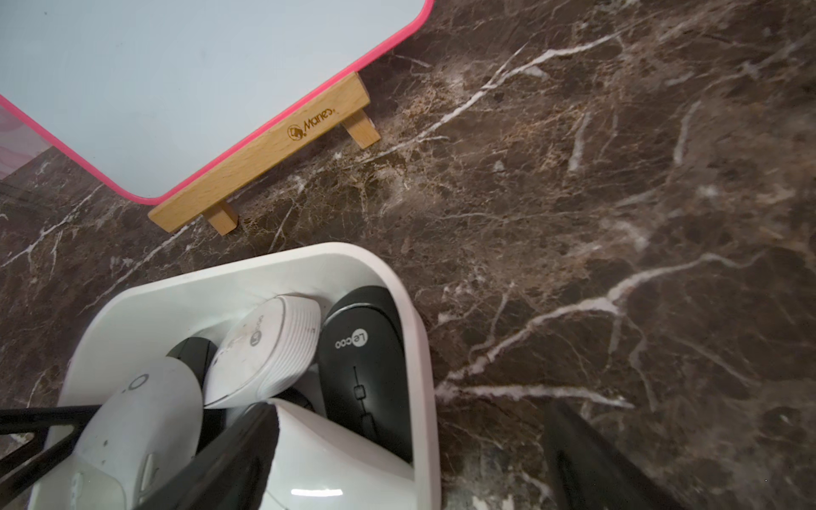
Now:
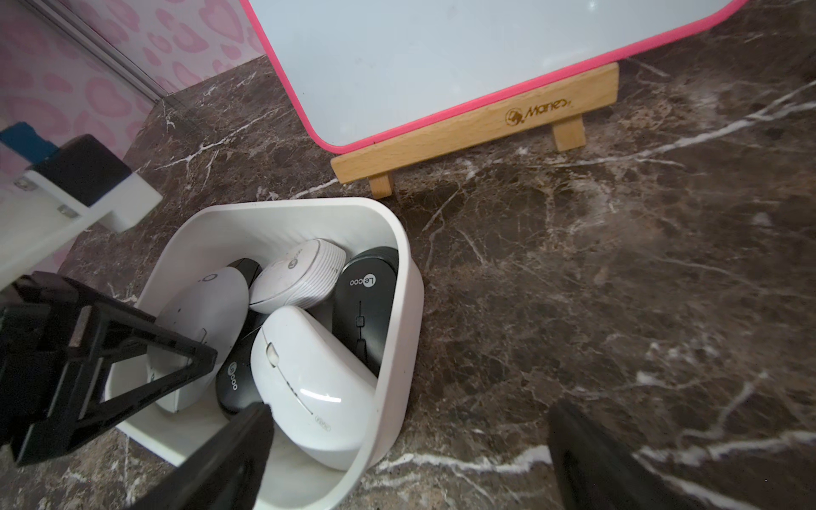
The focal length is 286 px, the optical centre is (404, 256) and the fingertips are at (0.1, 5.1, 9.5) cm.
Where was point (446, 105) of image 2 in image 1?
[239, 135]
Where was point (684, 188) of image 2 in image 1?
[450, 155]
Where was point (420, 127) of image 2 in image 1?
[221, 161]
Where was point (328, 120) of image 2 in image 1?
[134, 176]
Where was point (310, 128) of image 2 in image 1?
[116, 187]
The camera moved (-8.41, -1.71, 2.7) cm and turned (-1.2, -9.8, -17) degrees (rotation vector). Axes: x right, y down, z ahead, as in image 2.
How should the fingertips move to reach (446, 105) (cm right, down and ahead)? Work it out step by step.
Same point in image 1: (239, 135)
Lens distortion: small
Without the rotation = (239, 135) rotated by (1.2, 9.8, 17) degrees = (337, 103)
Parallax in x = 337 - 446 = -109 px
Pixels from centre = 337 - 404 = -67 px
Depth = (focal length * move right - pixels from centre * move ahead) / parallax = (286 * (-8.41) - (-67) * 2.7) / (-109) = (-2405.26 - (-180.9)) / (-109) = -2224.36 / (-109) = 20.4 cm
Right of the camera: about 3.0 cm
Down from the camera: about -10.1 cm
Offset = (right, down, depth) - fingertips = (3.0, -10.1, 20.4) - (0.1, 5.1, 9.5) = (2.9, -15.2, 10.9) cm
Would closing now pinch that exact spot? no
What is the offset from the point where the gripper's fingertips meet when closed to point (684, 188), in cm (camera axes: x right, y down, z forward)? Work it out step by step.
Same point in image 1: (450, 155)
Lens distortion: small
Without the rotation = (450, 155) rotated by (1.2, 9.8, 17) degrees = (533, 169)
Parallax in x = 533 - 684 = -151 px
Pixels from centre = 533 - 404 = 129 px
Depth = (focal length * move right - pixels from centre * move ahead) / parallax = (286 * (-8.41) - 129 * 2.7) / (-151) = (-2405.26 - 348.3) / (-151) = -2753.56 / (-151) = 18.2 cm
Right of the camera: about 17.9 cm
Down from the camera: about -4.1 cm
Offset = (right, down, depth) - fingertips = (17.9, -4.1, 18.2) - (0.1, 5.1, 9.5) = (17.8, -9.2, 8.7) cm
Would closing now pinch that exact spot? no
